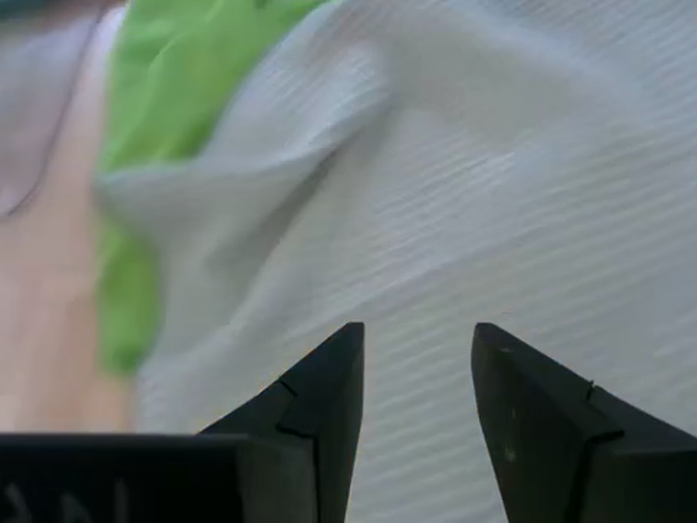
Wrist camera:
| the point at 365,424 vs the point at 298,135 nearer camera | point at 365,424 |
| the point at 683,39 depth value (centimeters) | 21.7 |
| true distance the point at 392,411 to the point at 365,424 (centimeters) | 1.3 |
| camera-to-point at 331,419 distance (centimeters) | 6.9 |
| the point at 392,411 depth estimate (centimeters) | 19.8 |
